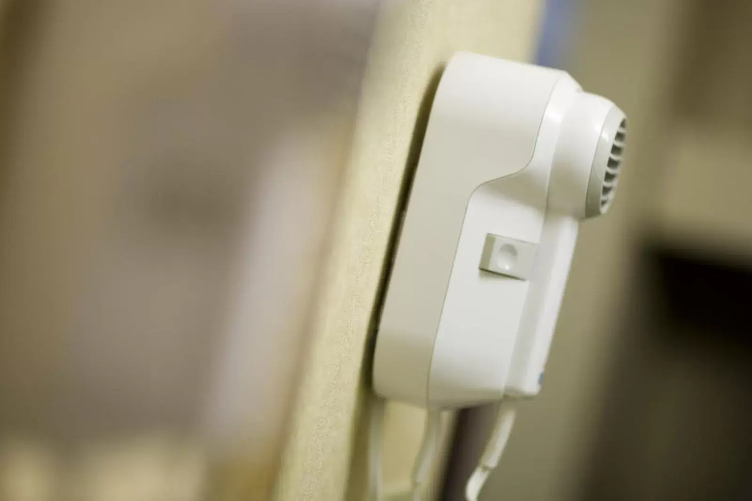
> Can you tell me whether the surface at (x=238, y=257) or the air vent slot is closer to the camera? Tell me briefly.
Looks like the surface at (x=238, y=257).
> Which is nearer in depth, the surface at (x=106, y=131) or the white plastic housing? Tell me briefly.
That's the surface at (x=106, y=131).
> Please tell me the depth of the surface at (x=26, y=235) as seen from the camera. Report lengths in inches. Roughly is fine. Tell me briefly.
13in.
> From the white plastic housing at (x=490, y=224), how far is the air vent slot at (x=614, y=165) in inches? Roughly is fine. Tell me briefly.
Roughly 3in in a straight line.
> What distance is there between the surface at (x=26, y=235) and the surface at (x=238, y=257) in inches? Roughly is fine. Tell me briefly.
Somewhere around 3in.
